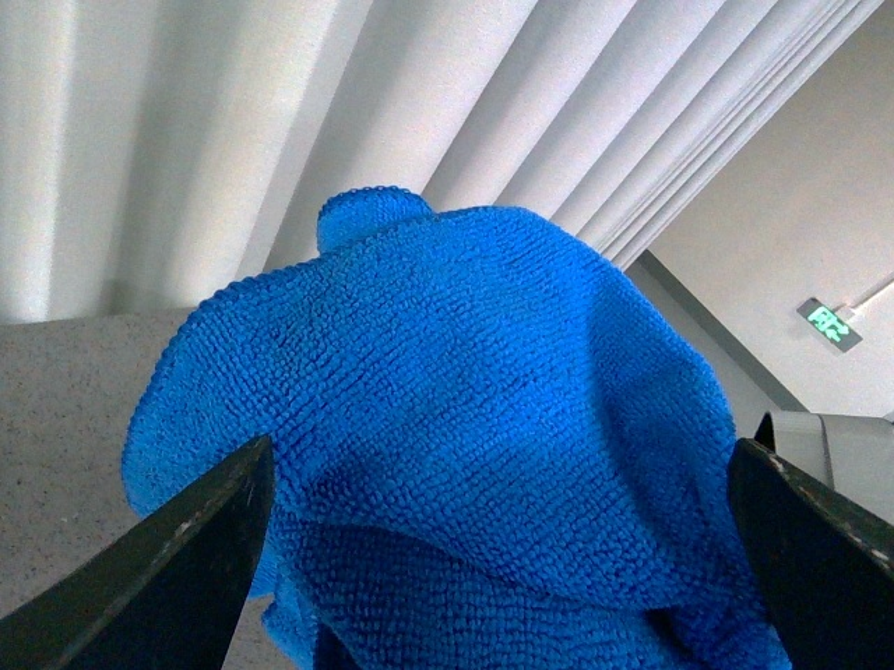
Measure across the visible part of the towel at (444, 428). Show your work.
True size: about 12.5 cm
Edge pixels: (130, 428), (734, 428)
Size in pixels = 734 - 130 = 604 px
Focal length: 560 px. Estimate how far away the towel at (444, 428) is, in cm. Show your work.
Depth = focal length * true size / size in pixels = 560 * 12.5 / 604 = 11.6 cm
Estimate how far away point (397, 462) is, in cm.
10.9
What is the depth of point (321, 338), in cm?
11.4
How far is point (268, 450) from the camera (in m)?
0.097
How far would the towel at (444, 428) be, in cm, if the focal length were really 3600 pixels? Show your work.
Depth = focal length * true size / size in pixels = 3600 * 12.5 / 604 = 74.5 cm
